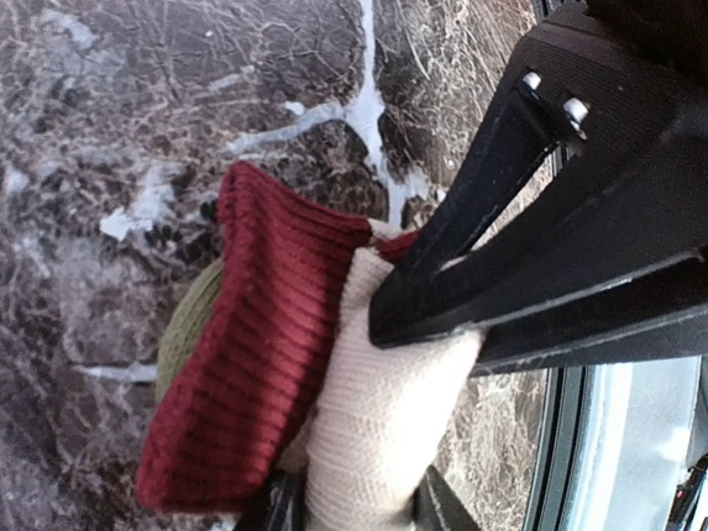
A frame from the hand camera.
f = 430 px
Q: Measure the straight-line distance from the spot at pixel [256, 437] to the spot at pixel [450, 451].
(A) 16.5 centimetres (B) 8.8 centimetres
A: (B) 8.8 centimetres
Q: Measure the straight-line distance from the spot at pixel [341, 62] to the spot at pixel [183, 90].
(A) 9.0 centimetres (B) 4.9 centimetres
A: (B) 4.9 centimetres
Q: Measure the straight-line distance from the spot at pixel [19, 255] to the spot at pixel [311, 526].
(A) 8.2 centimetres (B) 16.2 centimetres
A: (A) 8.2 centimetres
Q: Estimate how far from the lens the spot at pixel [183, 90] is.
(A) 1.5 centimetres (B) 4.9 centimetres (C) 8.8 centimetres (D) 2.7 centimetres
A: (C) 8.8 centimetres
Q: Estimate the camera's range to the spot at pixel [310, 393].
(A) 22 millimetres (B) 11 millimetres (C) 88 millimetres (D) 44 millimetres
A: (C) 88 millimetres
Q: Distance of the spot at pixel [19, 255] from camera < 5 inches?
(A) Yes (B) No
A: (A) Yes
